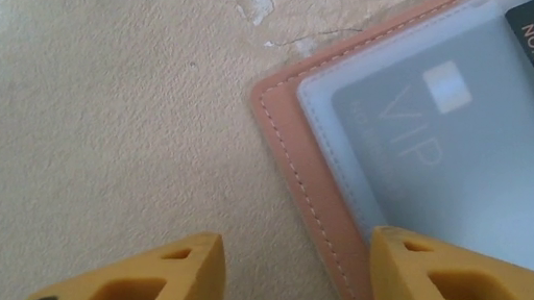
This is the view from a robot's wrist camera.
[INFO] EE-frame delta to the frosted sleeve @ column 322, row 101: Right 0.7 cm, up 2.7 cm and forward 2.1 cm
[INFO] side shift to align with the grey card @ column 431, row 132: Right 3.2 cm
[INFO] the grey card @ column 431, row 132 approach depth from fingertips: 1.3 cm
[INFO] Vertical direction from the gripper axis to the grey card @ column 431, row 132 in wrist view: Up
